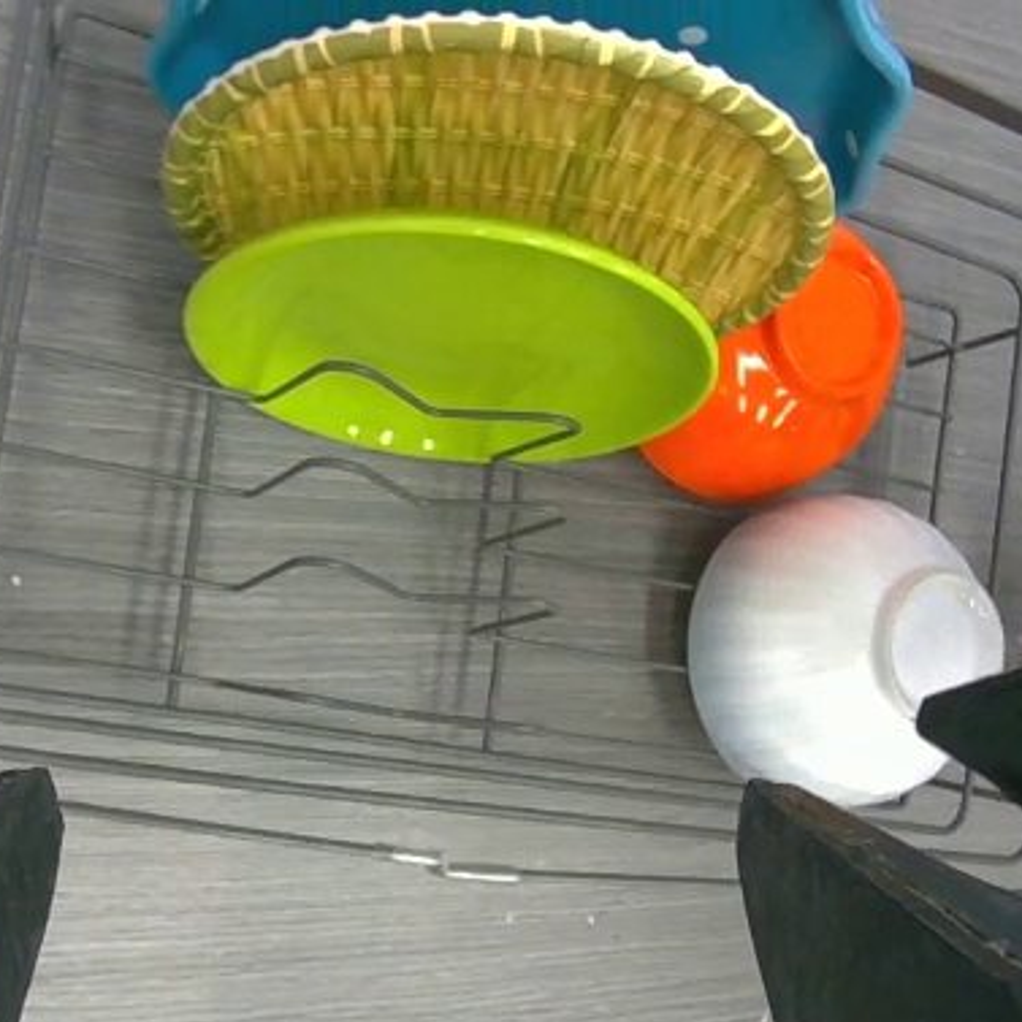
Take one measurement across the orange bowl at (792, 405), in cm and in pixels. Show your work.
True span ≈ 9.7 cm
Edge pixels: (686, 492), (896, 288)
Span in pixels = sqrt((896 - 686)^2 + (492 - 288)^2) = 293 px
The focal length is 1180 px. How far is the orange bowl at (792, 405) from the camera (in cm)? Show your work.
Distance from the camera = focal length * true span / span in pixels = 1180 * 9.7 / 293 = 39.1 cm
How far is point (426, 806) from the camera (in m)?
0.42
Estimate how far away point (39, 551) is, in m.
0.36
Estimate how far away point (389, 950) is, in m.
0.41
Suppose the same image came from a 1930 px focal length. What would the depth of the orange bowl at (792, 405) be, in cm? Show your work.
Distance from the camera = focal length * true span / span in pixels = 1930 * 9.7 / 293 = 63.9 cm
